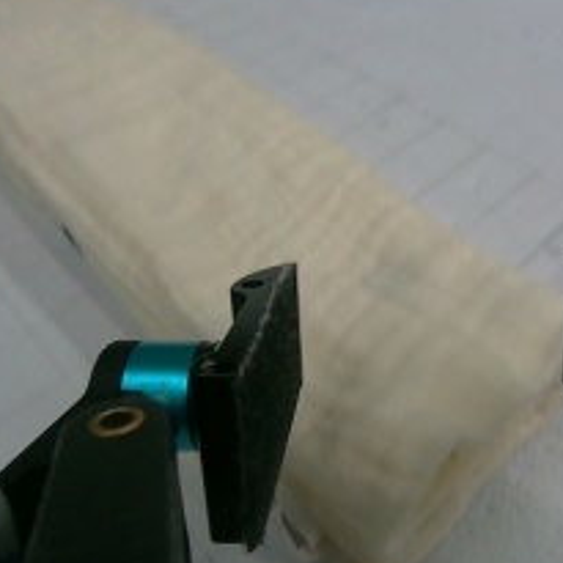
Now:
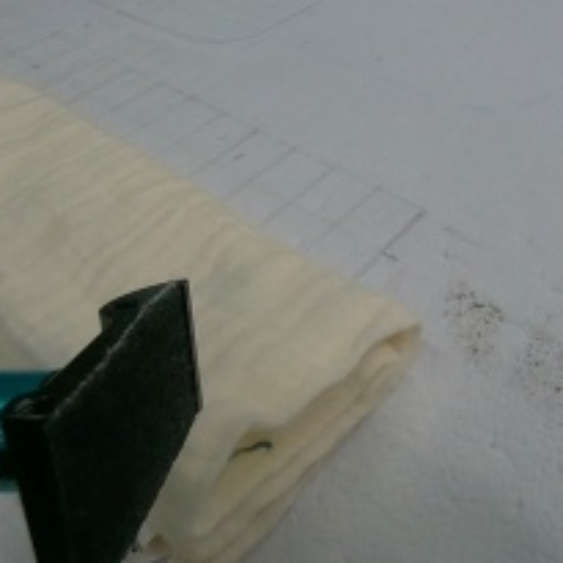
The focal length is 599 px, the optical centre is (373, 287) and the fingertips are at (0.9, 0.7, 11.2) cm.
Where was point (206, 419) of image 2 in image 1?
[406, 433]
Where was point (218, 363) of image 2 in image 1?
[404, 370]
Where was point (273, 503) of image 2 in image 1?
[449, 515]
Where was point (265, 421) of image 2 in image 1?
[469, 439]
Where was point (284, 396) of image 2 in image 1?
[482, 412]
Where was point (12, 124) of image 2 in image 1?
[161, 68]
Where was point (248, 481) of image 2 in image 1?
[436, 496]
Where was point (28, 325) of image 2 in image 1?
[196, 300]
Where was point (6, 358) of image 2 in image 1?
[164, 328]
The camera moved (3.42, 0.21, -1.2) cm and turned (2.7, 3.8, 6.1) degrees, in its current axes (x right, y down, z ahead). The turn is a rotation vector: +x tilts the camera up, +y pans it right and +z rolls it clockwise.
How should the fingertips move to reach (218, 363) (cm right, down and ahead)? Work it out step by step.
In image 1: (404, 370)
Lens distortion: small
Corrected for the turn = (404, 370) rotated by (-2.7, -3.8, -6.1) degrees = (375, 397)
Shift in x = 375 - 218 = 157 px
Pixels from centre = 375 - 373 = 2 px
Depth = (focal length * move right - pixels from centre * move ahead) / shift = (599 * 3.42 - 2 * (-1.2)) / 157 = (2048.58 - (-2.4)) / 157 = 2050.98 / 157 = 13.1 cm
Right of the camera = (x - centre x) * depth / focal length = (218 - 373) * 13.1 / 599 = -3.4 cm
Down from the camera = (y - centre y) * depth / focal length = (363 - 287) * 13.1 / 599 = 1.7 cm
Offset = (right, down, depth) - fingertips = (-3.4, 1.7, 13.1) - (0.9, 0.7, 11.2) = (-4.3, 1.0, 1.9) cm
Between the fingers? maybe
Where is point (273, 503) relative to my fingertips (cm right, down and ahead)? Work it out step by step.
In image 1: (449, 515)
Lens distortion: small
Corrected for the turn = (449, 515) rotated by (-2.7, -3.8, -6.1) degrees = (436, 539)
Shift in x = 436 - 273 = 163 px
Pixels from centre = 436 - 373 = 63 px
Depth = (focal length * move right - pixels from centre * move ahead) / shift = (599 * 3.42 - 63 * (-1.2)) / 163 = (2048.58 - (-75.6)) / 163 = 2124.18 / 163 = 13.0 cm
Right of the camera = (x - centre x) * depth / focal length = (273 - 373) * 13.0 / 599 = -2.2 cm
Down from the camera = (y - centre y) * depth / focal length = (503 - 287) * 13.0 / 599 = 4.7 cm
Offset = (right, down, depth) - fingertips = (-2.2, 4.7, 13.0) - (0.9, 0.7, 11.2) = (-3.1, 4.0, 1.8) cm
Between the fingers? no
